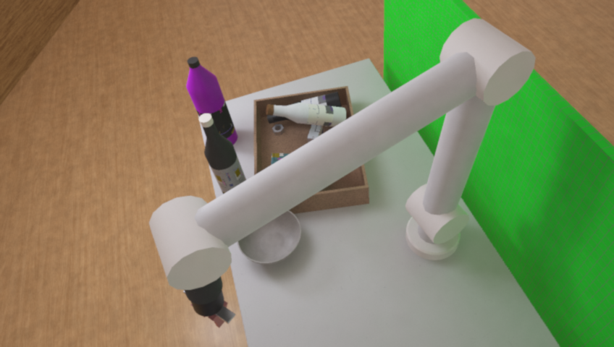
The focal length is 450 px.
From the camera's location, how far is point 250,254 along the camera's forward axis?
3.728 feet

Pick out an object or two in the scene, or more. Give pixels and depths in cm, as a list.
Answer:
- bowl (272, 240): 117.0 cm
- bottle (209, 98): 124.2 cm

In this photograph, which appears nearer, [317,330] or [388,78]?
[317,330]

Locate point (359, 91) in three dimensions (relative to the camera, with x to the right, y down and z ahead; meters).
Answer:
(0.175, -0.274, 1.486)

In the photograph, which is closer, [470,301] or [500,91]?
[500,91]

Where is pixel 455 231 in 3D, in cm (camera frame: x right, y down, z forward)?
(34.0, 13.3, 102.0)

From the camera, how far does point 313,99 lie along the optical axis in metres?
1.361

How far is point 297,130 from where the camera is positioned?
140.6cm

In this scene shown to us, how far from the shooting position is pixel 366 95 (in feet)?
4.818

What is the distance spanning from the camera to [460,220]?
3.232ft

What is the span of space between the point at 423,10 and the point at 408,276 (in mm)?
699

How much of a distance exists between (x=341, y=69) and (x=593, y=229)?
978 millimetres

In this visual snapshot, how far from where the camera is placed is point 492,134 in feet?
3.432

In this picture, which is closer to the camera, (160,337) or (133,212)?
(160,337)

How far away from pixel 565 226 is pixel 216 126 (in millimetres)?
927

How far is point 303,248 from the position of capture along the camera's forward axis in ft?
3.767

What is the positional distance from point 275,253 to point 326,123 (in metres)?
0.415

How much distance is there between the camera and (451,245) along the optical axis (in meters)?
1.063
